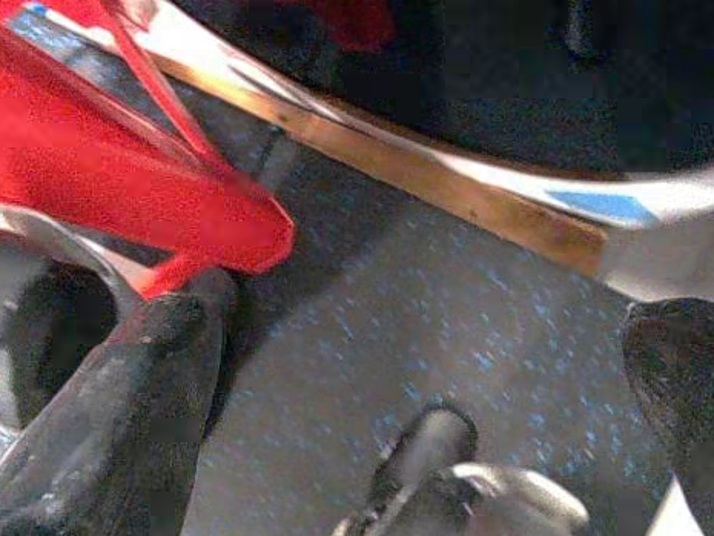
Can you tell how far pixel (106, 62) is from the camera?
684 mm
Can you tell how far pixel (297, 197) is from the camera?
640 mm
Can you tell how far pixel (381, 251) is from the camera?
626 mm
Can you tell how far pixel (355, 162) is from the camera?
692 mm
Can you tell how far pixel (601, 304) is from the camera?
602 mm
